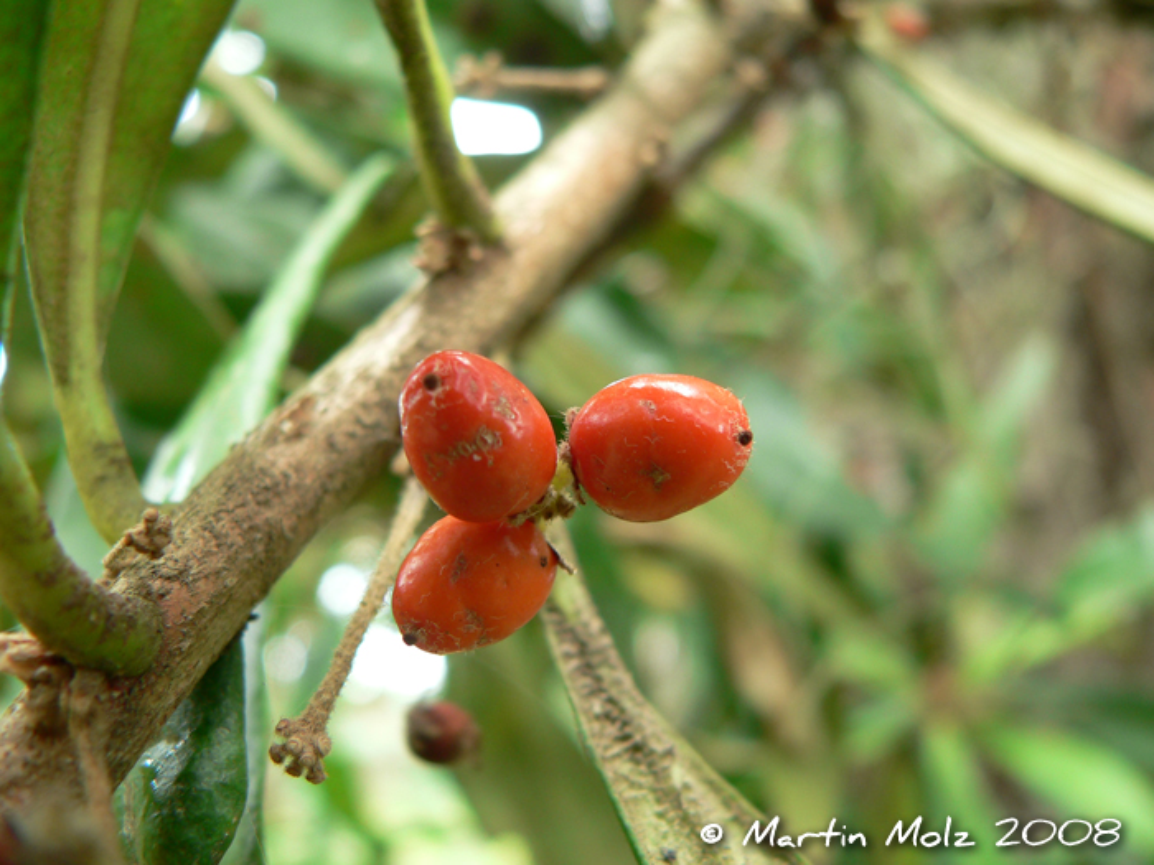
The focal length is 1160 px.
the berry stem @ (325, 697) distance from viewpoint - 2.9 inches
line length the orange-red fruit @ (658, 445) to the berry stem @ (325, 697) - 1.0 inches
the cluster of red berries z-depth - 2.9 inches
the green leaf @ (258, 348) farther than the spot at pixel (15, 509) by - 1.8 inches
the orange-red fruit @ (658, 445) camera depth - 2.9 inches
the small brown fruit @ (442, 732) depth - 4.0 inches
